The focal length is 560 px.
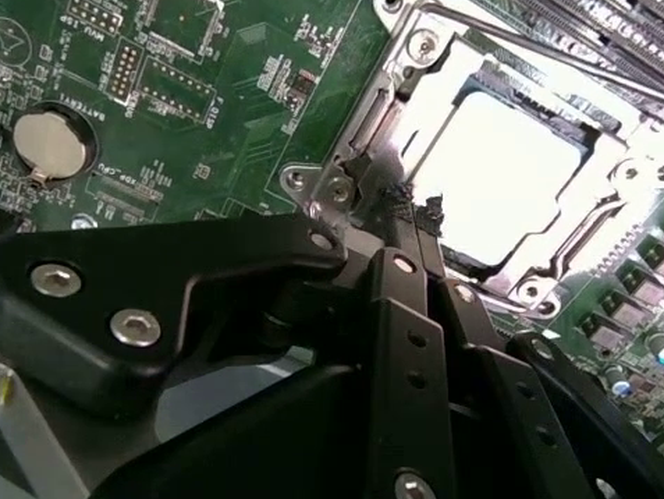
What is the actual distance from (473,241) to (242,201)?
0.233ft

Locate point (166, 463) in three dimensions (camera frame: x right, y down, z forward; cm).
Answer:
(-1.8, 2.4, 6.2)

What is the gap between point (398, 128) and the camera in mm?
150

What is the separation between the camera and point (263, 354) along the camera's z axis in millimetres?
107

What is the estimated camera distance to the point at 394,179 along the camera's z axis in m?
0.157

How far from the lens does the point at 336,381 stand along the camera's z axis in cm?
8.5

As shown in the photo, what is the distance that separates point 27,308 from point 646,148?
15.8 centimetres

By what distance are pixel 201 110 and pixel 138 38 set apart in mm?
24

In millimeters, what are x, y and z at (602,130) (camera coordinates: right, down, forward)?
(74, -33, 148)

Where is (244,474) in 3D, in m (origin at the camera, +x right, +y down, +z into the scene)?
(-0.010, 0.026, 0.064)

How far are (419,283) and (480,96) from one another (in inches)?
2.34

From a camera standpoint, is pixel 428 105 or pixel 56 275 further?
pixel 428 105

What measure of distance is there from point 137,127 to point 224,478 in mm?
124

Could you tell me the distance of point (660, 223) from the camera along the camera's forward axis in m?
0.167

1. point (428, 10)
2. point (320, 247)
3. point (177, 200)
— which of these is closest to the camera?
point (320, 247)

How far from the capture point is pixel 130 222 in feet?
0.582

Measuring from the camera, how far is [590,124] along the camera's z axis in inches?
5.80

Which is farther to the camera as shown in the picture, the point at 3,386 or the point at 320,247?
the point at 320,247

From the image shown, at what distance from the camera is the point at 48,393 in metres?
0.071

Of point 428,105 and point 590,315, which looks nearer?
point 428,105

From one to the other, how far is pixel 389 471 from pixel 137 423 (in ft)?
0.110

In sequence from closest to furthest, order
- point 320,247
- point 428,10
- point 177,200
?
point 320,247, point 428,10, point 177,200

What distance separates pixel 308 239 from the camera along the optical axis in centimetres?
11.1
